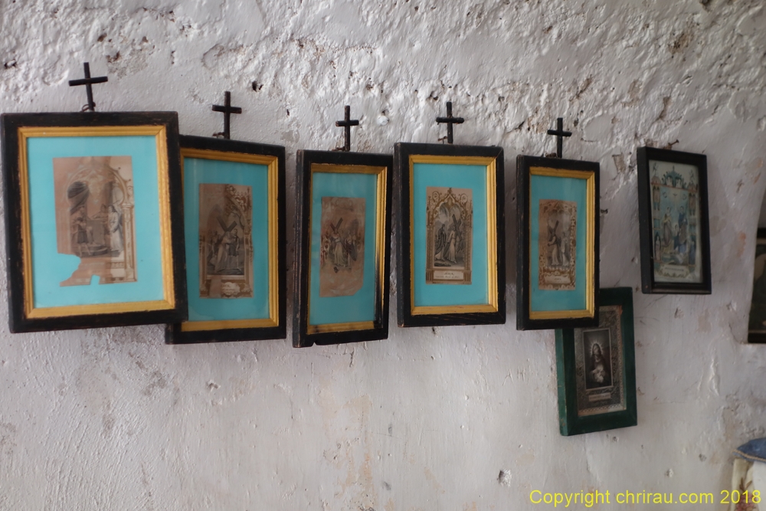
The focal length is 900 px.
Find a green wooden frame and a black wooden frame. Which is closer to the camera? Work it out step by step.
Green wooden frame: at (571, 376), depth ≈ 140.4 cm
Black wooden frame: at (281, 262), depth ≈ 117.4 cm
Compare the depths: 117.4 < 140.4
Closer: black wooden frame
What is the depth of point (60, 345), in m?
1.10
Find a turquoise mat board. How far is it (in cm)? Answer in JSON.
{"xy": [47, 221], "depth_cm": 103.5}
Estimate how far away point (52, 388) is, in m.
1.09
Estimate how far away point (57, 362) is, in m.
1.10
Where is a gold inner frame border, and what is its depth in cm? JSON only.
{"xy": [163, 220], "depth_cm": 106.8}
